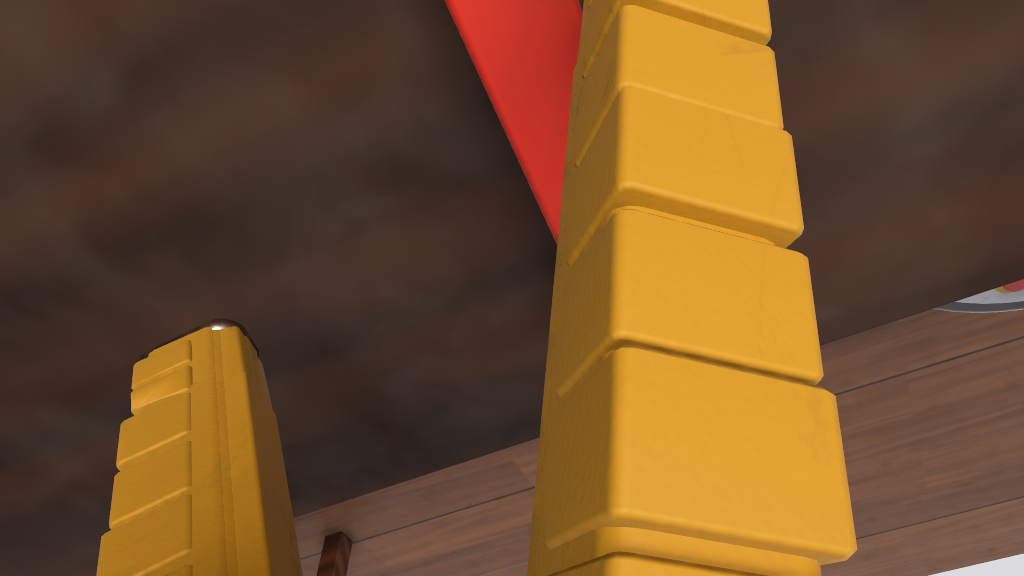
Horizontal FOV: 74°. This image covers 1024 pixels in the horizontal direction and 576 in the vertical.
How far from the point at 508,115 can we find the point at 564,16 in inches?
0.83

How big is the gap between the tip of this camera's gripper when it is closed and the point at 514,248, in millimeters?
37

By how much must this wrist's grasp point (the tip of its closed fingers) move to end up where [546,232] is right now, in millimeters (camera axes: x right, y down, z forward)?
(8, -13, 33)

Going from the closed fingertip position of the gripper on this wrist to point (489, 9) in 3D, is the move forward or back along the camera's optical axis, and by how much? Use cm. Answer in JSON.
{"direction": "back", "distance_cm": 2.2}

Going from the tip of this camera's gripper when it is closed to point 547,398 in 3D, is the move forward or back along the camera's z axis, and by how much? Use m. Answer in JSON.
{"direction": "back", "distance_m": 0.074}

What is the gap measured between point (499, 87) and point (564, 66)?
13 millimetres

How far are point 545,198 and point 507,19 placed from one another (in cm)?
3.7

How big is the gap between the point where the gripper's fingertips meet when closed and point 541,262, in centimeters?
4.0

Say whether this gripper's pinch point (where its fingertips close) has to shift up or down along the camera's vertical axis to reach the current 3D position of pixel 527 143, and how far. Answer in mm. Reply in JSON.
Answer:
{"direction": "up", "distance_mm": 27}

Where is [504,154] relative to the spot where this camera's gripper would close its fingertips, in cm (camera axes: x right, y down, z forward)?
(-0.3, -3.0, 1.9)

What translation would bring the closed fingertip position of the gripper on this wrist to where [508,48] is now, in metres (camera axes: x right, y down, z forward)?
(-0.001, -0.042, -0.018)

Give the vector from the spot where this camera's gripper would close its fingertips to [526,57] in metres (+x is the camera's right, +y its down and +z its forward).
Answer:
(0.002, -0.041, -0.017)

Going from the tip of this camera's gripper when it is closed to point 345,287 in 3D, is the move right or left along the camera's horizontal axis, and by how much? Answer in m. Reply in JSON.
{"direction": "left", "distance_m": 0.046}

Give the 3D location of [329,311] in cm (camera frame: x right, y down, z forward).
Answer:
(-5.1, 0.7, 18.9)

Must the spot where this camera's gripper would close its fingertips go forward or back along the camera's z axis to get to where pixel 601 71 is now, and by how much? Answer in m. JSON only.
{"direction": "back", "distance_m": 0.073}

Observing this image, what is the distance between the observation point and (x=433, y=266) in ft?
0.591

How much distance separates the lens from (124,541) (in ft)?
0.326

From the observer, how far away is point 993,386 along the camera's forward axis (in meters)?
1.273

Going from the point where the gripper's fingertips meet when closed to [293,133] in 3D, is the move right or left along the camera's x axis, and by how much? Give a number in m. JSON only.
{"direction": "left", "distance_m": 0.052}

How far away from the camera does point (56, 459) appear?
8.92 inches
